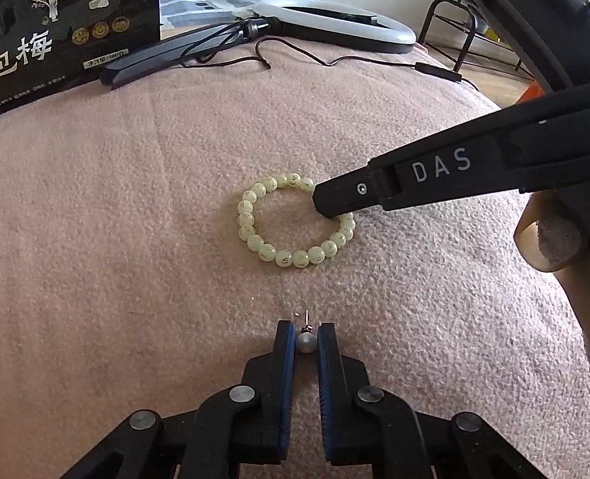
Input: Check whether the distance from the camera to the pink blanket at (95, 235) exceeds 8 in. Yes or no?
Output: No.
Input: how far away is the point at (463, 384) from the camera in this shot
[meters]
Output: 0.117 m.
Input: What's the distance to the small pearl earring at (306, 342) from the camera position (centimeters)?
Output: 11.8 cm.
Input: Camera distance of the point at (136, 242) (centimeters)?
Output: 14.0 cm.
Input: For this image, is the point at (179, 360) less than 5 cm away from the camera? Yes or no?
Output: No.
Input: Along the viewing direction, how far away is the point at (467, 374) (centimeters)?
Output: 12.0 cm.
